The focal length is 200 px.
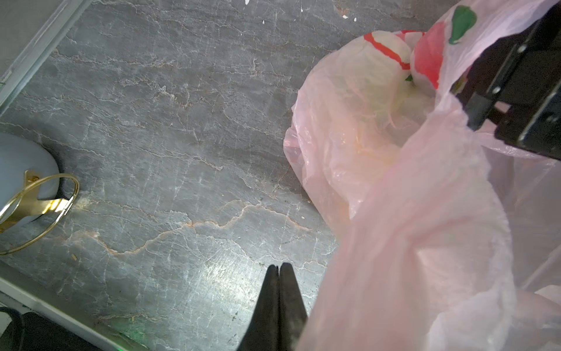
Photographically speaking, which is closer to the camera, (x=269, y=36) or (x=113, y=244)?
(x=113, y=244)

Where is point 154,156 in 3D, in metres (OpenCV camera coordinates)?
(-0.143, -0.013, 0.223)

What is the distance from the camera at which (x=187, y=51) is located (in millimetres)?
239

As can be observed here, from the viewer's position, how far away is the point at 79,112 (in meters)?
0.221

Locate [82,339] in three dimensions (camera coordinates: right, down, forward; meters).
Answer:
(-0.197, 0.160, 0.196)

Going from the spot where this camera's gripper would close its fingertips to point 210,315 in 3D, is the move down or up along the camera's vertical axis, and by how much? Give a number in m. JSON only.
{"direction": "down", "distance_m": 0.098}

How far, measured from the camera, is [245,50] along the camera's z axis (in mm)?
246

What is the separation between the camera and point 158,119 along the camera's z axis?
8.98 inches

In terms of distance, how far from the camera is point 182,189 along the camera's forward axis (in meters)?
0.223

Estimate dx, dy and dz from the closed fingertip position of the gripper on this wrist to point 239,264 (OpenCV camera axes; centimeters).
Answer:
(-4.5, 5.0, 12.5)

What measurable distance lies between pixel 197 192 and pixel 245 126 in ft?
0.298

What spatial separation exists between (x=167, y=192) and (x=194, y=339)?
150 millimetres

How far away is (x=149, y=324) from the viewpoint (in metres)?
0.206

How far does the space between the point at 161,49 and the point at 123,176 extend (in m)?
0.147

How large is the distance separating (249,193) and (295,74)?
0.492 ft

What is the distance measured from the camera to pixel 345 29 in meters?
0.261

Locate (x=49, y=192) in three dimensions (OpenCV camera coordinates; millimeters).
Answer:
(-228, 23, 194)

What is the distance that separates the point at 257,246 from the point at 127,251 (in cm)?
13.9

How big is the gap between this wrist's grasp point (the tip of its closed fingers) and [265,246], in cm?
13.4

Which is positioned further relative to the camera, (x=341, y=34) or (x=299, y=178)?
(x=341, y=34)

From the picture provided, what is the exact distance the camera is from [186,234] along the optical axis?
0.218m

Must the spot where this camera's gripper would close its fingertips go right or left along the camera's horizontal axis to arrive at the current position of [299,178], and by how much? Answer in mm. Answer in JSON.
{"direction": "right", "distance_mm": 23}

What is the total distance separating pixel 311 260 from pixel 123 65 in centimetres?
30.6

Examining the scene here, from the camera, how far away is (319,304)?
0.248 feet

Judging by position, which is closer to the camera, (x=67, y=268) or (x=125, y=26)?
(x=67, y=268)
